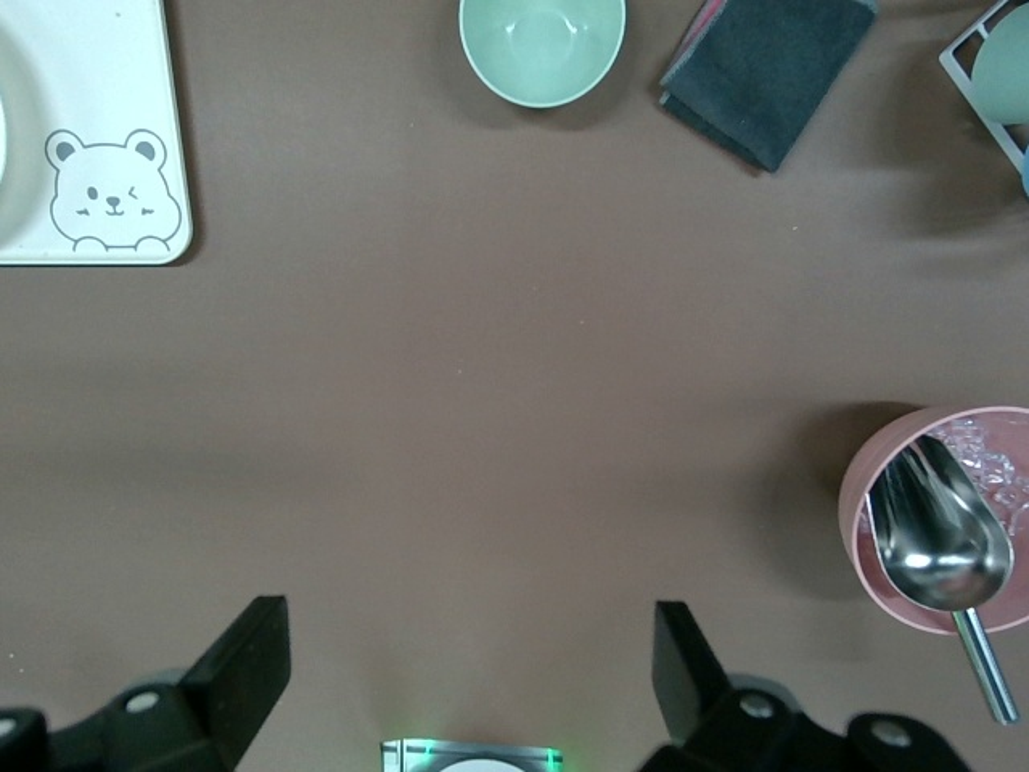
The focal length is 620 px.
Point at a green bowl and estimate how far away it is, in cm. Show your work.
Pixel: (541, 52)
Endpoints: (467, 53), (616, 53)
Apparent span = 616 - 467 = 149 px
Actual span ~ 11.3 cm
Depth = focal length * actual span / apparent span = 620 * 11.3 / 149 = 47.0 cm
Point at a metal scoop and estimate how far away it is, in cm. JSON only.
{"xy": [944, 547], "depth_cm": 50.7}
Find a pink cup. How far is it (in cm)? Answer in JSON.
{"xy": [1005, 425], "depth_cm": 50.6}
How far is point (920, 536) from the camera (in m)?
0.51
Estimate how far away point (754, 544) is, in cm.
59.3
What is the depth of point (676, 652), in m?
0.13
